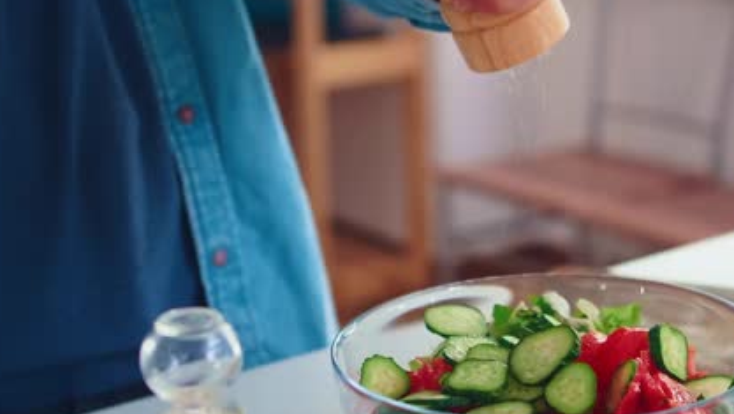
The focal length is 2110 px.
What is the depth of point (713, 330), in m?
1.214
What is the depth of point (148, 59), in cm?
142.9
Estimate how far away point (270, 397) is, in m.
1.303
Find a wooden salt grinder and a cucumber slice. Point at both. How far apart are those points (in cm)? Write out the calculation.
Wooden salt grinder: pixel (507, 34), depth ≈ 116.4 cm
Cucumber slice: pixel (435, 400), depth ≈ 108.6 cm
Offset in the image plane ≈ 19.9 cm
Depth offset = 116.4 - 108.6 = 7.8 cm
Total distance = √(offset in the image plane² + depth offset²) = √(19.9² + 7.8²) = 21.4 cm
